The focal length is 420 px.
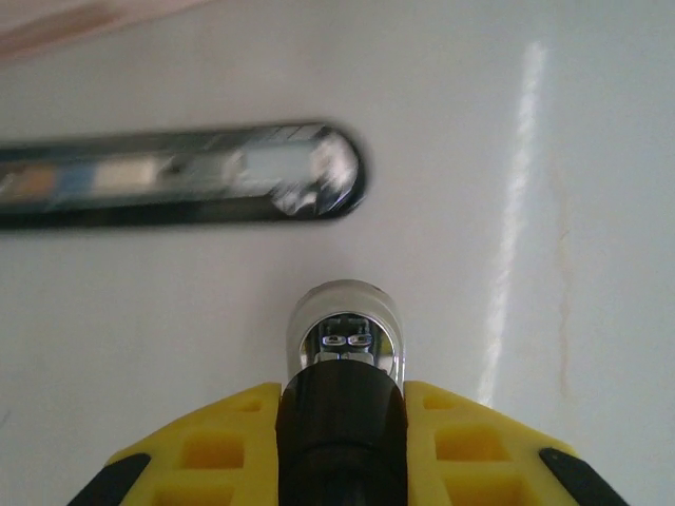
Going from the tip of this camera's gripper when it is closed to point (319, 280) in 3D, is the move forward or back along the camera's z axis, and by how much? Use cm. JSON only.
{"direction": "forward", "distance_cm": 6.5}

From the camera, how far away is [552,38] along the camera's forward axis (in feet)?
0.496

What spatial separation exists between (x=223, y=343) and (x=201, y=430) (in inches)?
3.71

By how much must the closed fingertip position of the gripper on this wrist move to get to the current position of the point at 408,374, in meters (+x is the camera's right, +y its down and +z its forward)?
(0.026, 0.014, 0.070)

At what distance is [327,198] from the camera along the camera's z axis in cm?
14.9

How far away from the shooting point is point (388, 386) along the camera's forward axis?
8.2 centimetres

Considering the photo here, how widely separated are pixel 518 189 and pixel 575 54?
2.10 inches

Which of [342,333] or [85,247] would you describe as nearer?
[342,333]

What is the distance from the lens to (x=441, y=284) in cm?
16.0

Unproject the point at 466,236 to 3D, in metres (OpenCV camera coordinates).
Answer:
(0.049, -0.006, 0.158)

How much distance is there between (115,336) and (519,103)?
0.582 feet

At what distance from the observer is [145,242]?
0.156 metres

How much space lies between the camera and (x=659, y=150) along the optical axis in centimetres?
15.6

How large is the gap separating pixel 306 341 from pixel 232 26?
11.4 centimetres

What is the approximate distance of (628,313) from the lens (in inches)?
6.42

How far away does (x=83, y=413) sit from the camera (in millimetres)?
163

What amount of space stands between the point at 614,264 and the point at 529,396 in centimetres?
6.2

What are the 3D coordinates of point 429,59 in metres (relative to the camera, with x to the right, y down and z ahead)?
(0.034, -0.071, 0.151)

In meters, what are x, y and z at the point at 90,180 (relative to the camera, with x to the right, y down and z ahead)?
(-0.076, -0.022, 0.126)

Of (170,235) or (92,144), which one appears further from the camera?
(170,235)

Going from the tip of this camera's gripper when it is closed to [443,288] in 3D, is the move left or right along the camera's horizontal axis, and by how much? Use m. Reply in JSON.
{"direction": "right", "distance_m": 0.039}

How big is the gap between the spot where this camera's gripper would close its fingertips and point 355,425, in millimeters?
23

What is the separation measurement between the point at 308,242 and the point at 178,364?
0.229 feet

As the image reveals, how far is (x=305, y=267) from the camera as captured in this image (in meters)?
0.158
